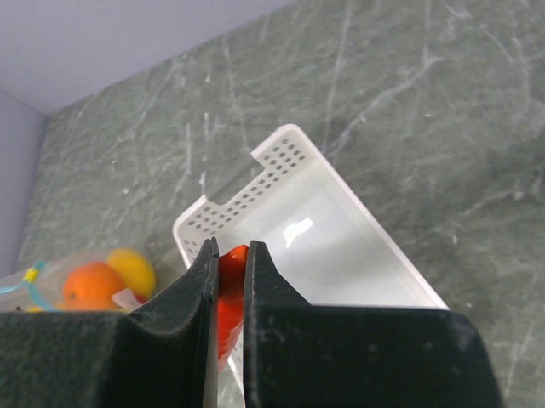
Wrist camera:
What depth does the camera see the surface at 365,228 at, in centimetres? 44.3 centimetres
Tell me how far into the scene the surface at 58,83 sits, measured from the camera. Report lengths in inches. 31.5 inches
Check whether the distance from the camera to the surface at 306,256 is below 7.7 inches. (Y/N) N
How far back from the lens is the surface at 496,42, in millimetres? 441 millimetres
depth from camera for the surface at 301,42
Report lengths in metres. 0.578 metres
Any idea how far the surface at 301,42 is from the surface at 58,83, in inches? 22.4 inches
